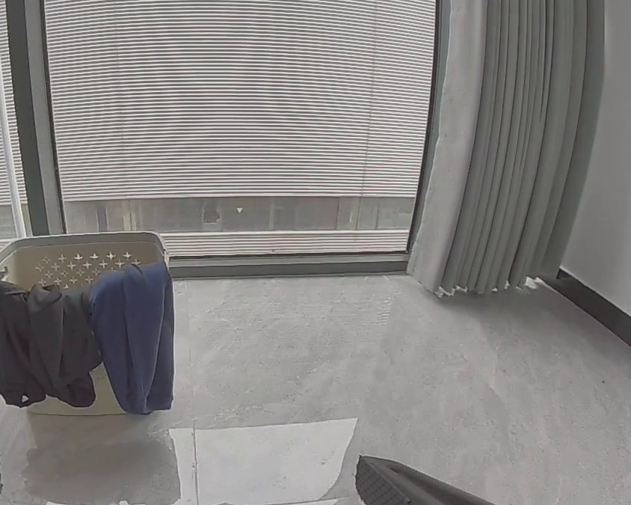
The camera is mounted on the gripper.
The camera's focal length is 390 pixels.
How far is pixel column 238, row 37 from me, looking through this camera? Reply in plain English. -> Pixel column 238, row 37 sits 121.6 cm from the camera.
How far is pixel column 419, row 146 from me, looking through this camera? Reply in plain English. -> Pixel column 419, row 146 sits 161.1 cm from the camera.
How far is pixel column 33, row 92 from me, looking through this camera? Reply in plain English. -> Pixel column 33, row 92 sits 91.3 cm from the camera.
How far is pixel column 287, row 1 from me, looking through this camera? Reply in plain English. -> Pixel column 287, row 1 sits 122.6 cm from the camera.
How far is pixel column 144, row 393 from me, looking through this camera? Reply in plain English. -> Pixel column 144, row 393 sits 62.3 cm from the camera.
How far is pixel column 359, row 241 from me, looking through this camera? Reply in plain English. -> Pixel column 359, row 241 sits 168.7 cm from the camera.
